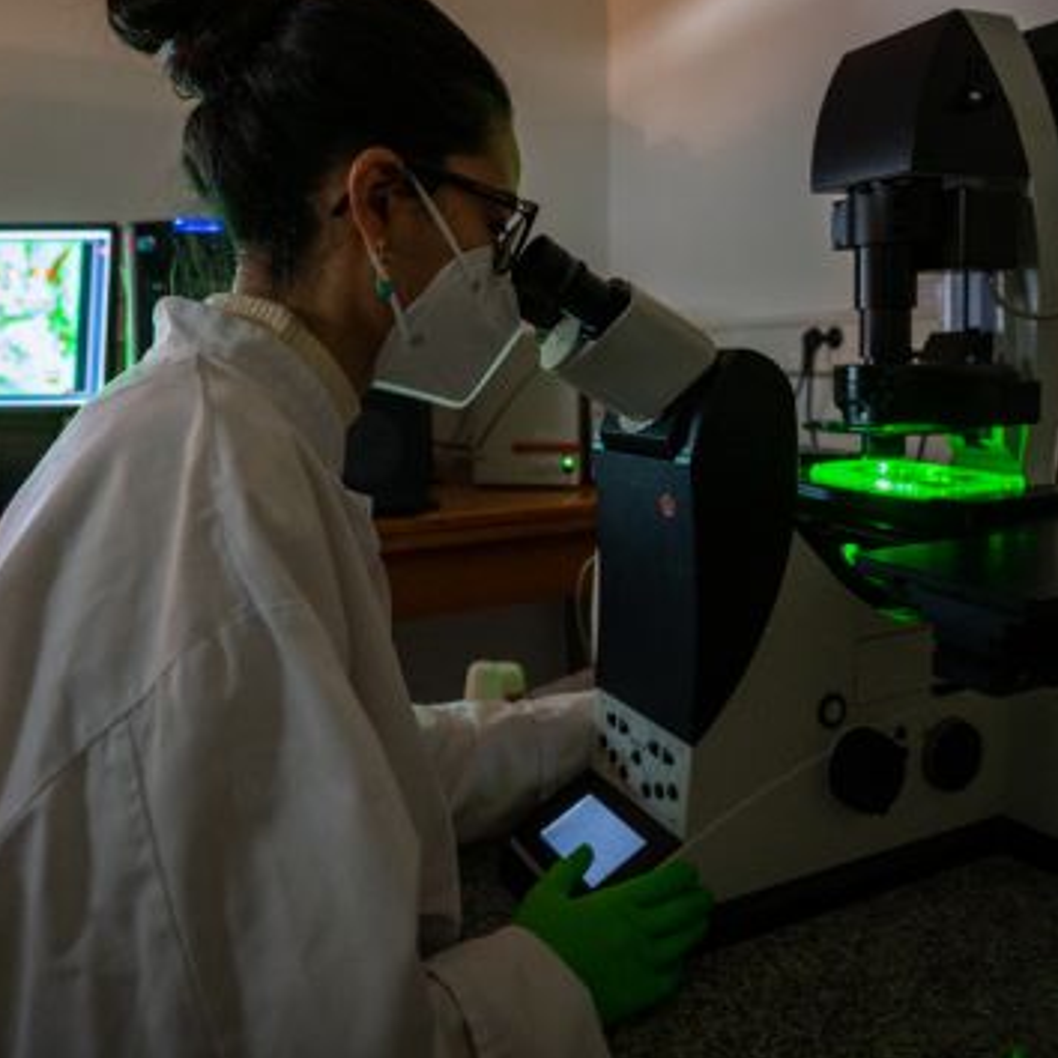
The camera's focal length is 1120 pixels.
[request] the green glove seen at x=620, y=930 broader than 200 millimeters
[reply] No.
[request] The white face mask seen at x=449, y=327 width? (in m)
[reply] 0.099 meters.
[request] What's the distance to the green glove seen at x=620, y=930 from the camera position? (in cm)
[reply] 70.6 centimeters.
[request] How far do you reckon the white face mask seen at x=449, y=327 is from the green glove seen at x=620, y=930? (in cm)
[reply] 44.0 centimeters.
